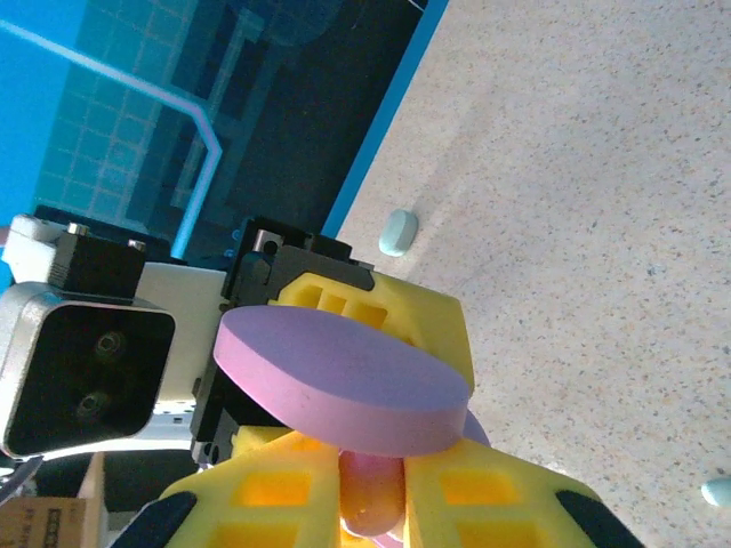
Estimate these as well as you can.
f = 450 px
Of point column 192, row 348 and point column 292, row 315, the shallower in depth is point column 292, row 315.
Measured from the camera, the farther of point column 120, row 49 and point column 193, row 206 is point column 193, row 206.
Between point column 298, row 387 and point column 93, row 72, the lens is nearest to point column 298, row 387.
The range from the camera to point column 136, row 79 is 588 mm.
